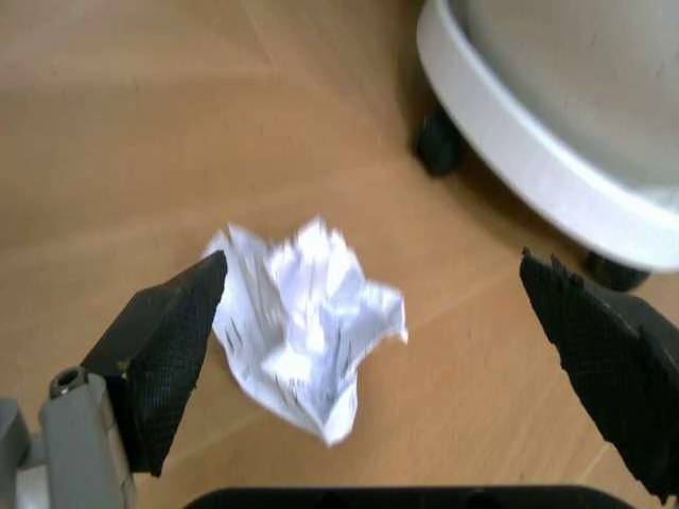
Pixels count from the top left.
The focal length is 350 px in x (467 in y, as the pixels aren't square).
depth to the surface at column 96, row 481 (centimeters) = 5.6
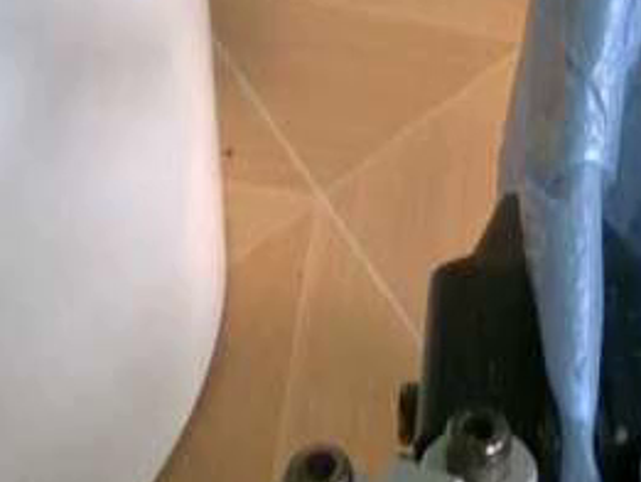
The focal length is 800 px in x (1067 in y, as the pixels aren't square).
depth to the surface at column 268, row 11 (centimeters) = 62.4
